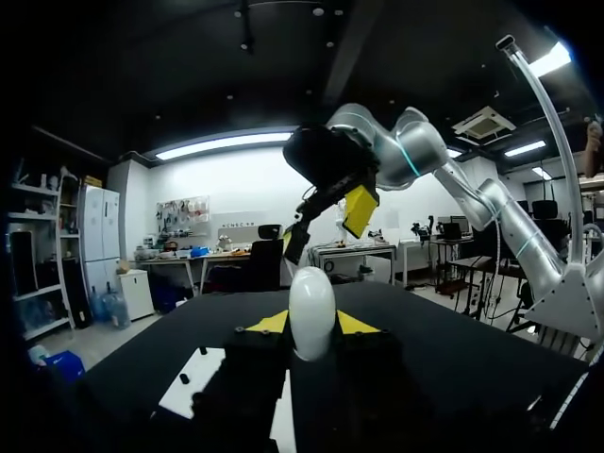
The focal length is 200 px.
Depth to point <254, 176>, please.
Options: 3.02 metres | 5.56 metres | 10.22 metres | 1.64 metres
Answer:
3.02 metres
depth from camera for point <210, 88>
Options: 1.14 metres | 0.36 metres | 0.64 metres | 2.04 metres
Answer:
2.04 metres
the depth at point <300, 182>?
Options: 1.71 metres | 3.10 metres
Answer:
3.10 metres
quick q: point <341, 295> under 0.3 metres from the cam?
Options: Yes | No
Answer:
No
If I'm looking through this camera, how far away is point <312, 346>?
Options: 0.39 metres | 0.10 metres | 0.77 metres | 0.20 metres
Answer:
0.10 metres
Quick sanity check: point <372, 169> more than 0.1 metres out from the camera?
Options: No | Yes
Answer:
Yes
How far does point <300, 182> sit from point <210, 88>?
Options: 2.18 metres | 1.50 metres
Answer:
2.18 metres
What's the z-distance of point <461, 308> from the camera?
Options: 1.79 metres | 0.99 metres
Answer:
1.79 metres
